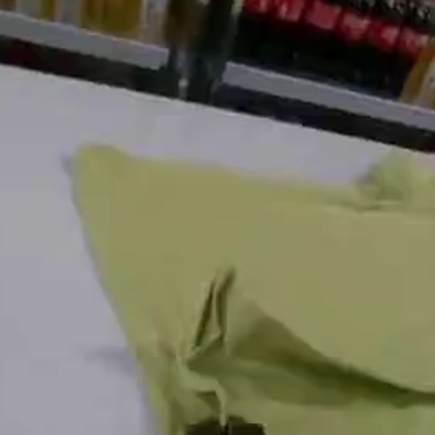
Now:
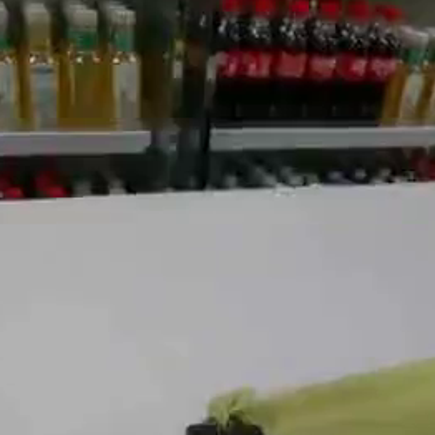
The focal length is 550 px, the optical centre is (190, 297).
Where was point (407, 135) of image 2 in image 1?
[422, 116]
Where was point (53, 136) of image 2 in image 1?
[73, 32]
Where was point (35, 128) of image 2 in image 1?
[56, 19]
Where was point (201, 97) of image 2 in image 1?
[226, 27]
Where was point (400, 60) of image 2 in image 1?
[433, 38]
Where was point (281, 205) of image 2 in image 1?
[256, 131]
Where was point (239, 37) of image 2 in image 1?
out of view
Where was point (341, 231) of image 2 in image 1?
[301, 165]
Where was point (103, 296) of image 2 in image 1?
[54, 157]
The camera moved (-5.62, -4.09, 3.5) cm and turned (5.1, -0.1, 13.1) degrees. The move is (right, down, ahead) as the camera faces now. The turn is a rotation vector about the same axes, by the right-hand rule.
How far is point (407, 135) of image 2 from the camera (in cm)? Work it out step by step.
Same point in image 1: (422, 116)
Lens distortion: small
Corrected for the turn = (422, 116) rotated by (-5.1, 0.1, -13.1) degrees = (376, 122)
Parallax in x = 376 − 407 = -31 px
Pixels from centre = 376 − 190 = 186 px
Depth = (focal length × move right − pixels from centre × move ahead) / parallax = (550 × (-5.62) − 186 × 3.5) / (-31) = (-3091 − 651) / (-31) = -3742 / (-31) = 120.7 cm
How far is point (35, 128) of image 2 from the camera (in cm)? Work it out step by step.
Same point in image 1: (56, 19)
Lens distortion: small
Corrected for the turn = (56, 19) rotated by (-5.1, 0.1, -13.1) degrees = (10, 113)
Parallax in x = 10 − 35 = -25 px
Pixels from centre = 10 − 190 = -180 px
Depth = (focal length × move right − pixels from centre × move ahead) / parallax = (550 × (-5.62) − (-180) × 3.5) / (-25) = (-3091 − (-630)) / (-25) = -2461 / (-25) = 98.4 cm
